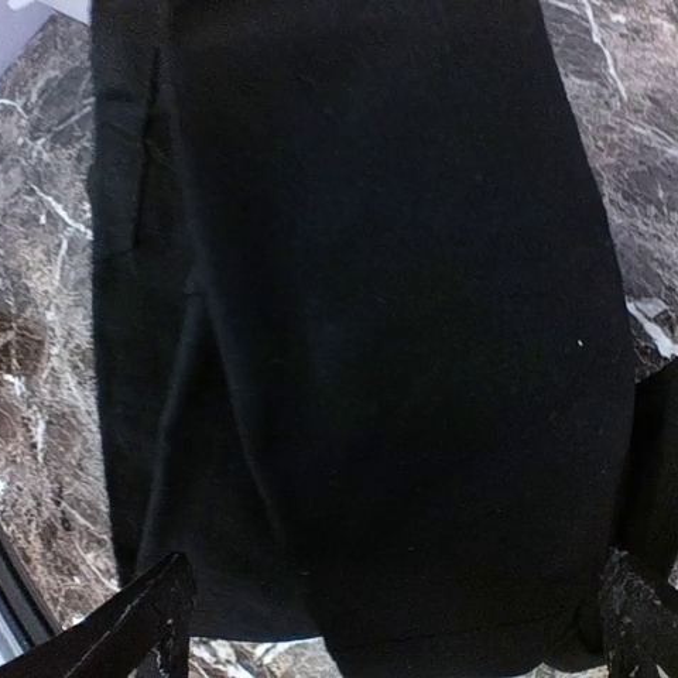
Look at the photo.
- Give the end-effector-frame move to the black cloth at (362, 335), all three parts. Use cm. A rough figure will do. Answer in a sentence.
- Relative to the jaws and in their own frame, the black cloth at (362, 335) is 1 centimeter left, 2 centimeters up and 8 centimeters forward.
